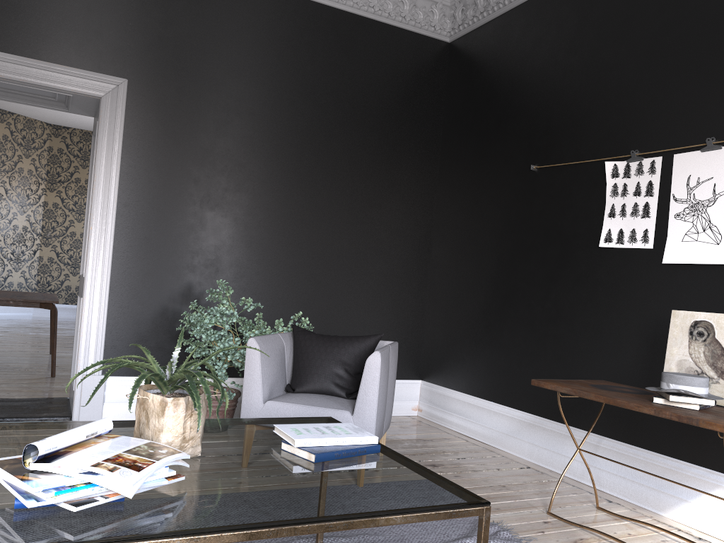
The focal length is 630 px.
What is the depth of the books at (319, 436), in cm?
219.7
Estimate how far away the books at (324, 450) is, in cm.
213.6
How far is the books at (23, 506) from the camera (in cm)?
151.8
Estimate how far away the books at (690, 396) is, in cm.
292.0
